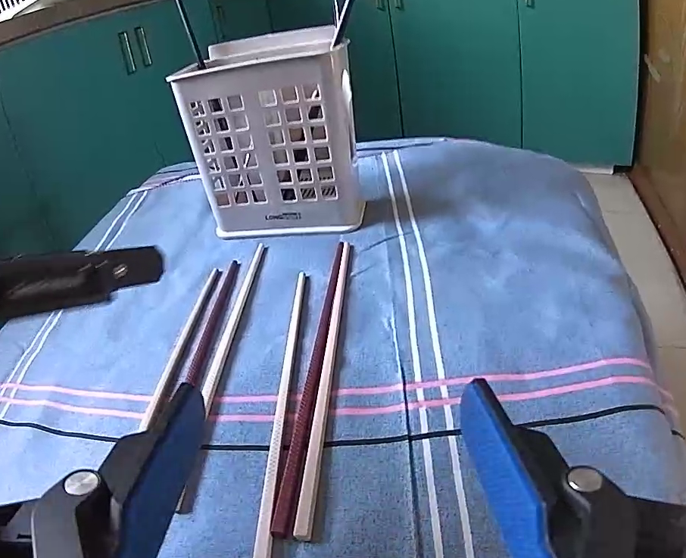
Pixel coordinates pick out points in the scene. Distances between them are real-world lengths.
[request] How much distance lies between pixel 587,1 and pixel 392,376, point to point?
[reply] 57in
[request] How much distance lies between pixel 232,531 and pixel 243,230, point to point?
[reply] 11in
[request] How much distance lies between pixel 392,299 and pixel 474,539, point to point?
[reply] 7in
[request] What's the distance to pixel 474,539 from the camera position?
[reply] 7in
